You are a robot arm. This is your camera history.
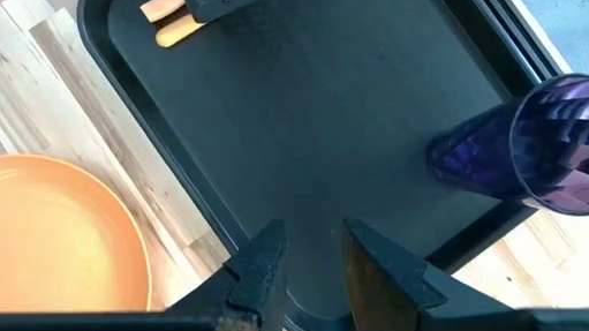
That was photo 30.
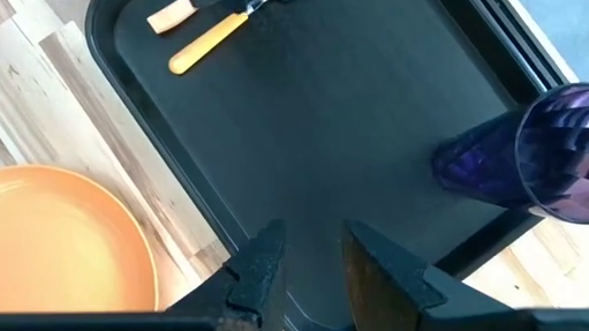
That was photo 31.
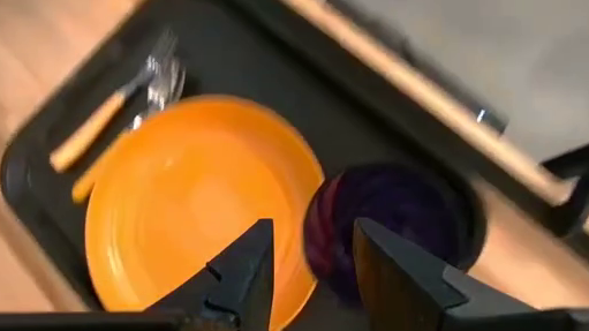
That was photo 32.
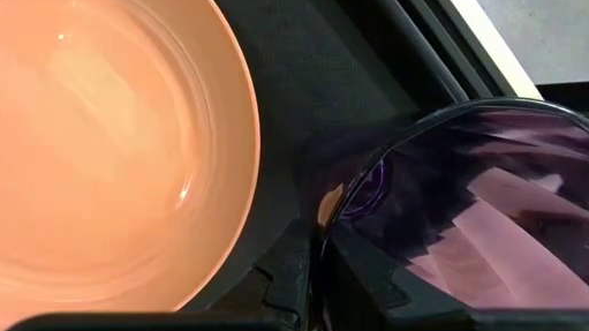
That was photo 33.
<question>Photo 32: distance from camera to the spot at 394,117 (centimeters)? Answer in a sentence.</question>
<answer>In camera coordinates, the spot at 394,117 has a depth of 38 cm.</answer>
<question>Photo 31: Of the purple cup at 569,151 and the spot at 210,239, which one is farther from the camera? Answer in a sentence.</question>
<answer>Comparing the purple cup at 569,151 and the spot at 210,239, the more distant object is the spot at 210,239.</answer>
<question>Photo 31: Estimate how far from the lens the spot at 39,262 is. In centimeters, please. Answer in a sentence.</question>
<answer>The spot at 39,262 sits 37 cm from the camera.</answer>
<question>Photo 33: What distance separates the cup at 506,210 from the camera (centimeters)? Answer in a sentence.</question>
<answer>The depth of the cup at 506,210 is 12 cm.</answer>
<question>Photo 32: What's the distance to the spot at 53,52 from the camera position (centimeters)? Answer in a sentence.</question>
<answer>The spot at 53,52 is at a depth of 47 cm.</answer>
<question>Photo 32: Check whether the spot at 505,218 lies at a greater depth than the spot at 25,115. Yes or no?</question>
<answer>no</answer>
